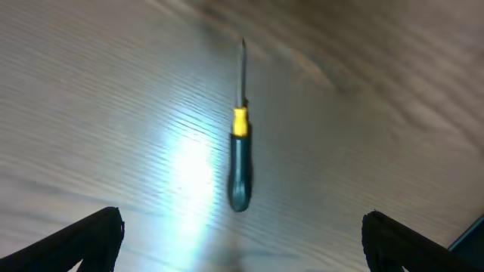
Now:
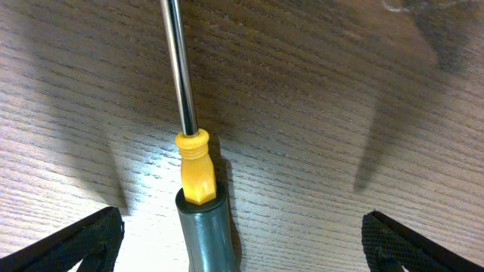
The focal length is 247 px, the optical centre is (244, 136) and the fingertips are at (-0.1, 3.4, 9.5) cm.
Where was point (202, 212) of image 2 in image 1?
[240, 139]
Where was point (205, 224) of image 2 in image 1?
[241, 145]
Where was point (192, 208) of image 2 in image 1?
[236, 137]
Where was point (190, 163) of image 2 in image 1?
[237, 118]
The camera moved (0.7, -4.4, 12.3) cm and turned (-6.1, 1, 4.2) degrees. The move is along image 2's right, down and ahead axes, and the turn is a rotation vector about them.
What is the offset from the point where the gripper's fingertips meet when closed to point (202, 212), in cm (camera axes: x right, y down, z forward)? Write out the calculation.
Match in image 1: (240, 139)
Lens distortion: small
Without the rotation = (240, 139) rotated by (6.1, -1, -4.2) degrees = (235, 113)
Disparity in y = 113 - 212 = -99 px
Pixels from centre = 113 - 136 = -23 px
Depth = (focal length * move down - pixels from centre * move ahead) / disparity = (247 * (-4.4) - (-23) * 12.3) / (-99) = (-1086.8 - (-282.9)) / (-99) = -803.9 / (-99) = 8.1 cm
Right of the camera = (x - centre x) * depth / focal length = (202 - 244) * 8.1 / 247 = -1.4 cm
Down from the camera = (y - centre y) * depth / focal length = (212 - 136) * 8.1 / 247 = 2.5 cm
From the fingertips = (right, down, depth) - fingertips = (-1.4, 2.5, 8.1) - (-0.1, 3.4, 9.5) = (-1.3, -0.9, -1.4) cm
Would closing now pinch that exact spot? maybe
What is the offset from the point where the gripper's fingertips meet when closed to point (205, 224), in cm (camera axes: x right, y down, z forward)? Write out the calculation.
Match in image 1: (241, 145)
Lens distortion: small
Without the rotation = (241, 145) rotated by (6.1, -1, -4.2) degrees = (236, 119)
Disparity in y = 119 - 224 = -105 px
Pixels from centre = 119 - 136 = -17 px
Depth = (focal length * move down - pixels from centre * move ahead) / disparity = (247 * (-4.4) - (-17) * 12.3) / (-105) = (-1086.8 - (-209.1)) / (-105) = -877.7 / (-105) = 8.4 cm
Right of the camera = (x - centre x) * depth / focal length = (205 - 244) * 8.4 / 247 = -1.3 cm
Down from the camera = (y - centre y) * depth / focal length = (224 - 136) * 8.4 / 247 = 3.0 cm
From the fingertips = (right, down, depth) - fingertips = (-1.3, 3.0, 8.4) - (-0.1, 3.4, 9.5) = (-1.2, -0.4, -1.1) cm
Would closing now pinch that exact spot? yes
